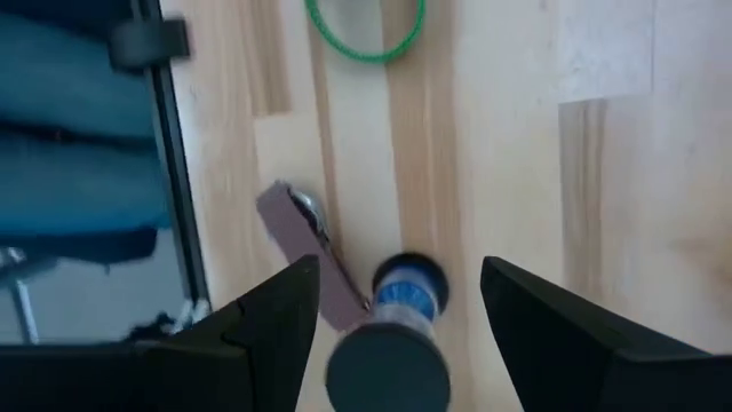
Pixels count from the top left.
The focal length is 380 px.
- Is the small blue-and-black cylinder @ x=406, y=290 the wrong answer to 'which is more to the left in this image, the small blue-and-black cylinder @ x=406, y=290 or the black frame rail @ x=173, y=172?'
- yes
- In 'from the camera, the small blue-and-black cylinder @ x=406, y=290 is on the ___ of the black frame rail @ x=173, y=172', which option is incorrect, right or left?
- left
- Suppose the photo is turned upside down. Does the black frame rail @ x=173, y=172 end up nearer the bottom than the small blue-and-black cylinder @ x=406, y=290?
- yes
